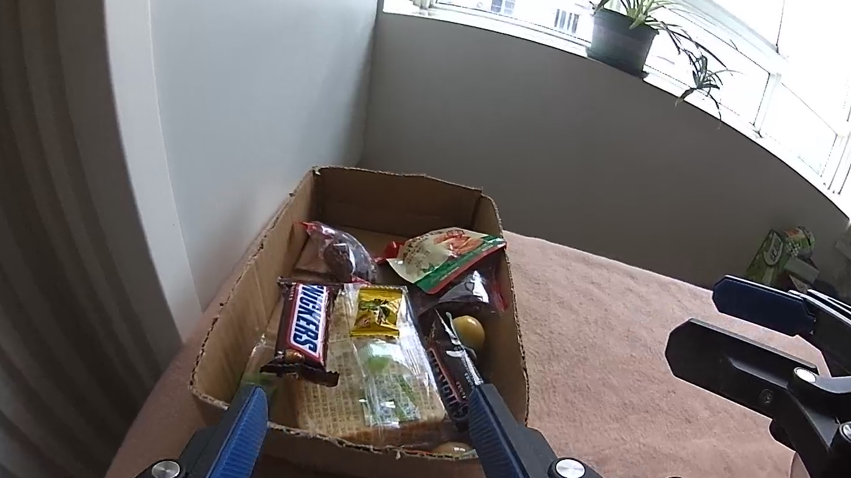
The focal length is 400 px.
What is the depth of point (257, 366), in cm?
25.4
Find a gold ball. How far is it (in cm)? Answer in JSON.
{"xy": [469, 331], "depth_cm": 24.9}
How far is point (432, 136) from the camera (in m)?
0.775
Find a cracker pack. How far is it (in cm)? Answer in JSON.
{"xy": [376, 395], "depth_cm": 20.7}
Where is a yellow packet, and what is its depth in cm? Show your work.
Position in the image: (376, 314)
Edges: (357, 309), (399, 314)
Span in the image = sqrt((399 - 357)**2 + (314 - 309)**2) = 42 px
Real span ~ 2.5 cm
Depth = focal length * real span / span in the image = 400 * 2.5 / 42 = 23.8 cm
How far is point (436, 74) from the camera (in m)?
0.690
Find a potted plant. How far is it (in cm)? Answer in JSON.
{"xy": [624, 33], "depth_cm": 53.1}
